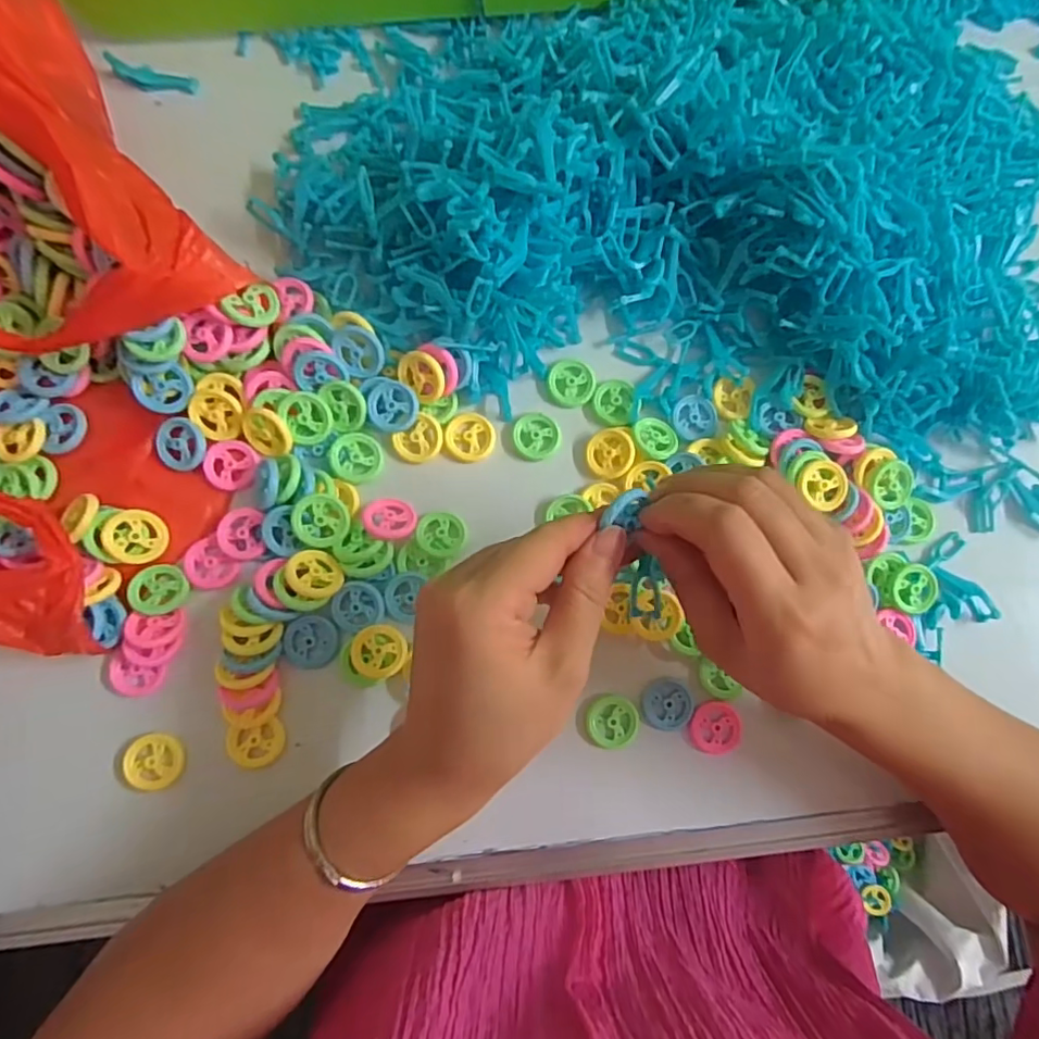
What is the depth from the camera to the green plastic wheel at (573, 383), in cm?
37.6
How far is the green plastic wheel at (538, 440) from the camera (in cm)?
37.2
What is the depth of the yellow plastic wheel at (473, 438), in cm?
36.6
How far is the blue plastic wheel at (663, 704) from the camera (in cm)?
35.3
